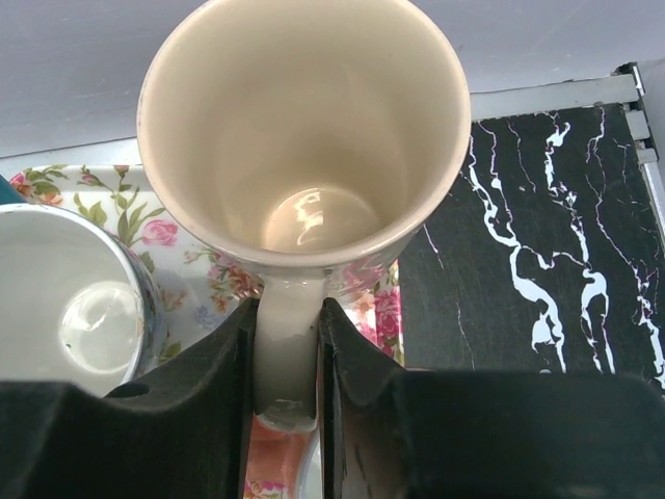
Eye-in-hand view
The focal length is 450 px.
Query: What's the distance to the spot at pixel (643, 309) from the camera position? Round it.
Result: 30 cm.
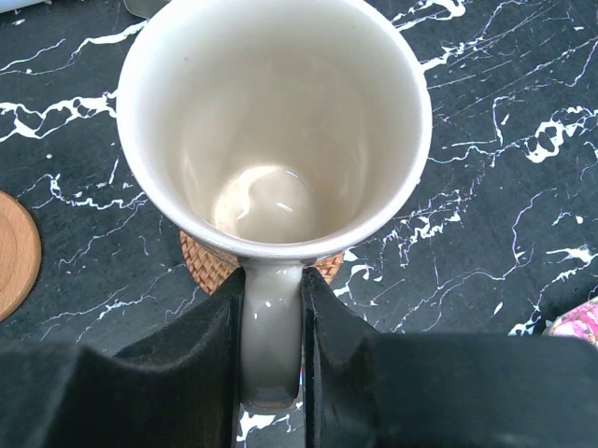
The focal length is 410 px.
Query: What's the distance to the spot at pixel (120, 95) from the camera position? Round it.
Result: 11 cm.
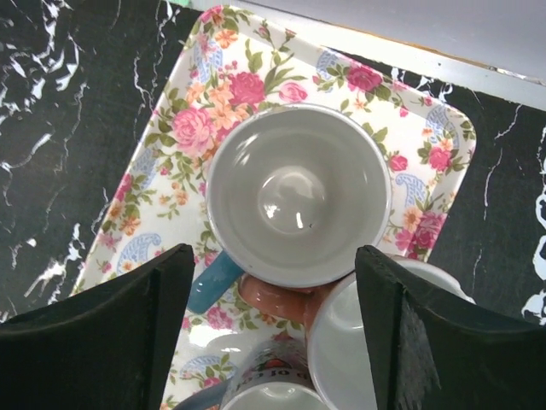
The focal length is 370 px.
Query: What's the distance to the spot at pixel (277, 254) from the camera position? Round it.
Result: 17 cm.
